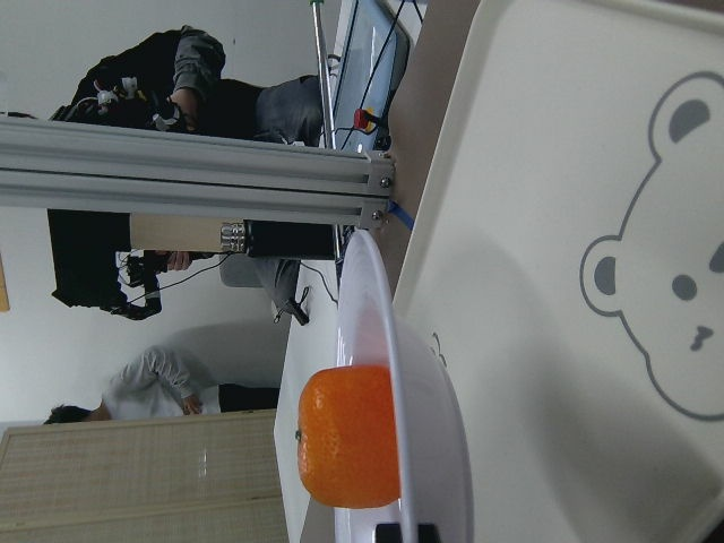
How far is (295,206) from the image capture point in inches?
18.14

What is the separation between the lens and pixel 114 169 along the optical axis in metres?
0.40

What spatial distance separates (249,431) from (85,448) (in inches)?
25.00

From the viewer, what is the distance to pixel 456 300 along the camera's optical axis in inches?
14.10

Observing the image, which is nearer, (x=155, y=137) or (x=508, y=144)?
(x=508, y=144)

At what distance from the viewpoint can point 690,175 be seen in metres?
0.19

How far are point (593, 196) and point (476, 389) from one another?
144mm

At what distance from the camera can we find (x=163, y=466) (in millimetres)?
2045

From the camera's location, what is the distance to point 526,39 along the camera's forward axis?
293 millimetres

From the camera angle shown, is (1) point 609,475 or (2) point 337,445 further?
(1) point 609,475

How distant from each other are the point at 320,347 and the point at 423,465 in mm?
964

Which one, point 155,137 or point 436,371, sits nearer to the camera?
point 436,371

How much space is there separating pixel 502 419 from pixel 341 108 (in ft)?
2.38

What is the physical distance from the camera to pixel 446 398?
0.18 metres

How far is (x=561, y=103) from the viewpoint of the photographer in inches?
10.38

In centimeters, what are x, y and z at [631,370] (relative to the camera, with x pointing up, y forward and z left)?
(-4.2, 21.7, -11.1)

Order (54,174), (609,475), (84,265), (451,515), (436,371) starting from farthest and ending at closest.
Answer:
(84,265)
(54,174)
(609,475)
(436,371)
(451,515)

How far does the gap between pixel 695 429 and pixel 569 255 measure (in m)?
0.10

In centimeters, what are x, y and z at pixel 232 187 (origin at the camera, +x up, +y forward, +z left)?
(6.9, 43.8, 11.0)

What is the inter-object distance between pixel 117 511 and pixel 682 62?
7.067 feet

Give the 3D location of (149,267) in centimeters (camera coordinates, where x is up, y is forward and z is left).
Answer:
(0.6, 132.7, 54.2)

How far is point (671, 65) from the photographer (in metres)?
0.20

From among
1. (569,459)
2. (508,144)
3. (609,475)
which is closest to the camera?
(609,475)
